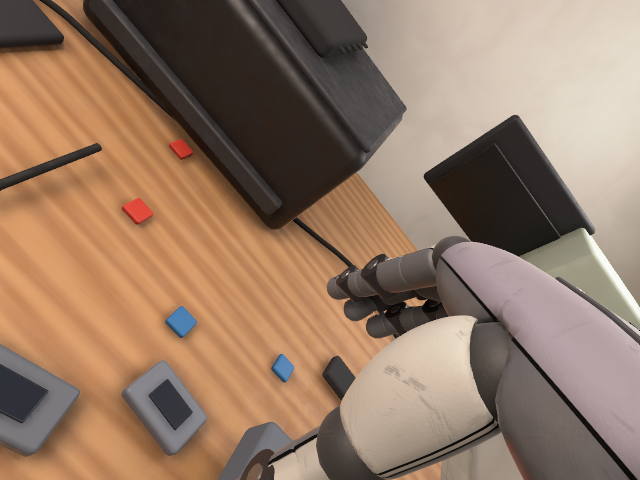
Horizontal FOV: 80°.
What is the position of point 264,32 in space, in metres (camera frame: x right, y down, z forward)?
(-0.114, -0.425, 0.781)

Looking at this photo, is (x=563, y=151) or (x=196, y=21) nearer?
(x=196, y=21)

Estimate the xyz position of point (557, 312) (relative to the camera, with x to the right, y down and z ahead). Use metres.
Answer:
(0.044, 0.013, 0.070)

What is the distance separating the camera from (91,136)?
78.0 centimetres

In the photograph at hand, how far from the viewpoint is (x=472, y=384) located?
7.1 cm

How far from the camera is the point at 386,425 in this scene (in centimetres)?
7.7

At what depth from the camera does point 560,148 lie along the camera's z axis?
7.274 feet

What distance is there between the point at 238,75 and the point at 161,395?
652mm

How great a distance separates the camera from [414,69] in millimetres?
2294

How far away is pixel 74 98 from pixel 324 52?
536 millimetres

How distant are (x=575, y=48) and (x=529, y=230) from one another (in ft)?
3.545

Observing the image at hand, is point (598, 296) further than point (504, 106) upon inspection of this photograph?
No

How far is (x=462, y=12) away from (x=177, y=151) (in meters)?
1.915

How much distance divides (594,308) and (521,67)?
2482 mm

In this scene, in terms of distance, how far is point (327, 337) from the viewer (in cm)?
99.8

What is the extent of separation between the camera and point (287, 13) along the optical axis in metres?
0.825

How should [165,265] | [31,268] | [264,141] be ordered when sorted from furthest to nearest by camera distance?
1. [264,141]
2. [165,265]
3. [31,268]

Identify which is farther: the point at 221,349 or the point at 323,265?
the point at 323,265

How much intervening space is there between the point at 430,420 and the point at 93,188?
81.0 cm

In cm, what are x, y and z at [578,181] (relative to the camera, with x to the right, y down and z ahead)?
(153.6, -34.8, 226.5)

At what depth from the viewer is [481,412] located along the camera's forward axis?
7.1 cm

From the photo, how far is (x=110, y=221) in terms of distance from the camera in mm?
723

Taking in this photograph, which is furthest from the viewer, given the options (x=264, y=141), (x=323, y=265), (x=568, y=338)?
(x=323, y=265)
